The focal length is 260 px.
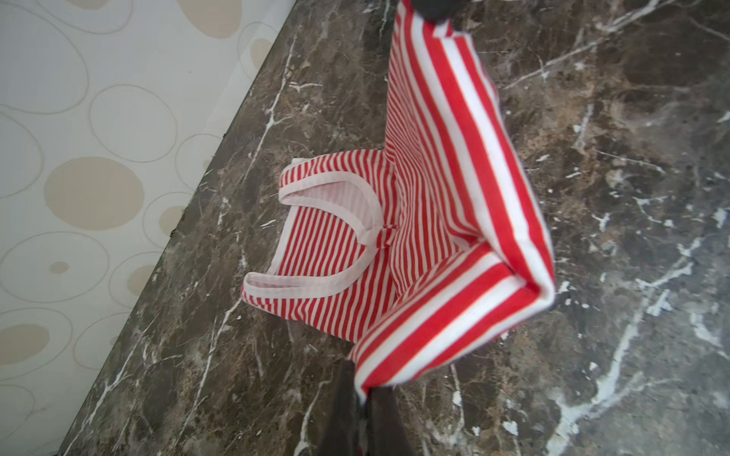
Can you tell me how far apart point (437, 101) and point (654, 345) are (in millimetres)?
223

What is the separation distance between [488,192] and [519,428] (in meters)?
0.20

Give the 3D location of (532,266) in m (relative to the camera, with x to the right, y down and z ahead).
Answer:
(0.049, 0.010, 0.074)

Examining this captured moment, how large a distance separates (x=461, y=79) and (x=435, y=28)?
0.81 inches

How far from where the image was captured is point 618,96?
0.715 feet

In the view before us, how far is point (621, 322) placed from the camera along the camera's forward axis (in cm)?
18.1

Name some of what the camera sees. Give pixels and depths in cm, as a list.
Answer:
- neckline (335, 209): 30.2 cm

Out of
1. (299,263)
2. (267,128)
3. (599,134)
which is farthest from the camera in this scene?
(267,128)

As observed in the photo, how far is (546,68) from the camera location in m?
0.25

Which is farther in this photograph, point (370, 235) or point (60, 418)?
point (60, 418)

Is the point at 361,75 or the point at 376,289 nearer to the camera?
the point at 376,289

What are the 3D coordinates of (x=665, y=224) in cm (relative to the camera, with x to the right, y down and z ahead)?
(22.0, -0.3, 18.5)

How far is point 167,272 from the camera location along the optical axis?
41.4 centimetres

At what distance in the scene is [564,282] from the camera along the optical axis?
200mm

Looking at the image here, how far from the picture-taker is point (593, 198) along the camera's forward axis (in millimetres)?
207

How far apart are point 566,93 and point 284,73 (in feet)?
1.28

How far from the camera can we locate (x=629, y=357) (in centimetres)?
17.5

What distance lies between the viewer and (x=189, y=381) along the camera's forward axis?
33.4cm
